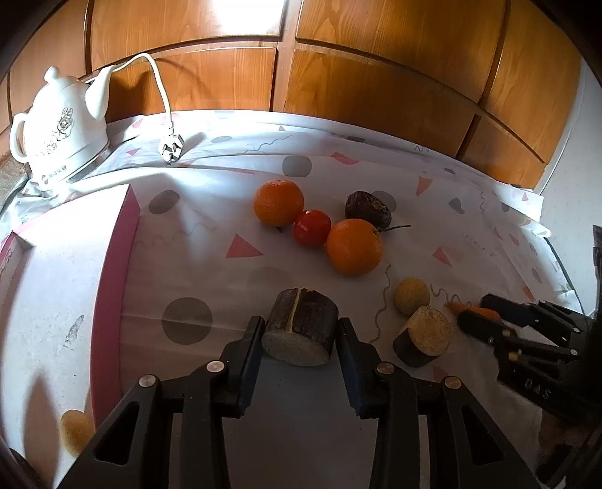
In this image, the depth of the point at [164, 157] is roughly 229 millimeters.
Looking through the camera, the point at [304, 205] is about 203 millimeters away.
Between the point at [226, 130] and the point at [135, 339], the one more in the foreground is the point at [135, 339].
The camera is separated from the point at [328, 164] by 229 millimeters.
